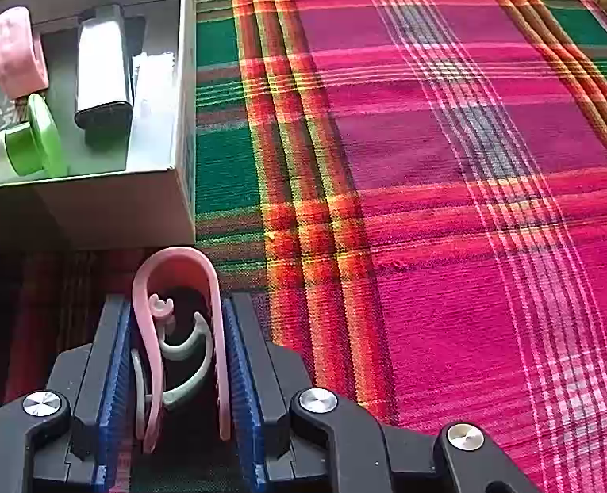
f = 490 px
[request] Depth estimate for the point at (107, 406), please.
a. 4.2 centimeters
b. 7.8 centimeters
[reply] b
[request] Does the point at (48, 21) or the point at (474, 441) sit farther from the camera?
a. the point at (474, 441)
b. the point at (48, 21)
[reply] b
[request] Is the point at (485, 112) or is the point at (315, 479) the farther one from the camera?
a. the point at (315, 479)
b. the point at (485, 112)
[reply] b
[request] Where along the depth axis is the point at (279, 483), counting from the camera?
a. 7.3 centimeters
b. 1.0 centimeters
c. 1.9 centimeters
d. 3.8 centimeters
[reply] a
[request] Judging from the image, how far is the point at (485, 112) from the point at (107, 406)?
a. 4.2 centimeters
b. 8.4 centimeters
c. 16.6 centimeters
d. 2.1 centimeters
[reply] c
[request] I want to know how far the point at (405, 483) is from the camera.
a. 7.6 centimeters
b. 4.9 centimeters
[reply] a
